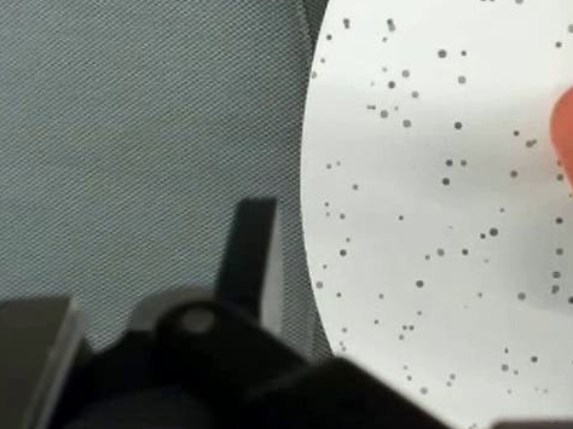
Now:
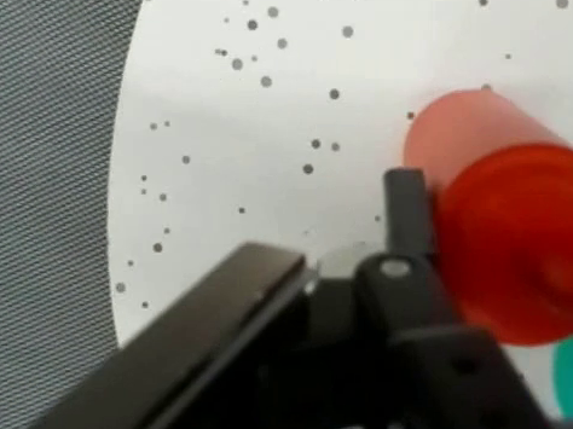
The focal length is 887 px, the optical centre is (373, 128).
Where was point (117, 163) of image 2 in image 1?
[307, 196]
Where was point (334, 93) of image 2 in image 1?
[457, 125]
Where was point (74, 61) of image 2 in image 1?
[238, 113]
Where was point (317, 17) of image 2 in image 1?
[438, 72]
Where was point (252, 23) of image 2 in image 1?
[391, 83]
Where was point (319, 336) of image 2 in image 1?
on the gripper
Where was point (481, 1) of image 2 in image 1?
[557, 44]
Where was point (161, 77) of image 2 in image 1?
[332, 128]
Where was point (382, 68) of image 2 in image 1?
[491, 101]
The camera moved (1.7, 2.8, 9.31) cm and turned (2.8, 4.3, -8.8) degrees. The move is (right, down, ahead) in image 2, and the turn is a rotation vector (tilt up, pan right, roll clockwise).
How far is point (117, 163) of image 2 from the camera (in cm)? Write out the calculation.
In image 1: (307, 196)
Lens distortion: small
Corrected for the turn = (307, 196) rotated by (-2.8, -4.3, 8.8) degrees = (226, 224)
Parallax in x = 226 - 117 = 109 px
Pixels from centre = 226 - 373 = -147 px
Depth = (focal length · move right - pixels from centre · move ahead) / parallax = (887 · 1.7 - (-147) · 9.31) / 109 = (1507.9 - (-1368.57)) / 109 = 2876.47 / 109 = 26.4 cm
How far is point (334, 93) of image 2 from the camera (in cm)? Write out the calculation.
In image 1: (457, 125)
Lens distortion: small
Corrected for the turn = (457, 125) rotated by (-2.8, -4.3, 8.8) degrees = (387, 176)
Parallax in y = 176 - 93 = 83 px
Pixels from centre = 176 - 128 = 48 px
Depth = (focal length · move down - pixels from centre · move ahead) / parallax = (887 · 2.8 - 48 · 9.31) / 83 = (2483.6 - 446.88) / 83 = 2036.72 / 83 = 24.5 cm
